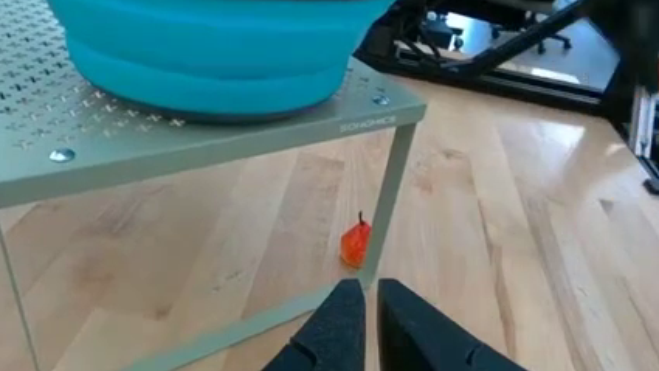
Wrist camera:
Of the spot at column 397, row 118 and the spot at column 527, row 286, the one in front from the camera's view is the spot at column 397, row 118.
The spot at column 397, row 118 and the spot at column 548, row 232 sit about 26.7 cm from each other.
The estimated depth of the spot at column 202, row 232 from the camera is 40.0 cm.
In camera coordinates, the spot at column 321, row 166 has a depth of 51.3 cm.
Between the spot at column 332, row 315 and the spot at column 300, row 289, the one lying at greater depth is the spot at column 300, row 289.
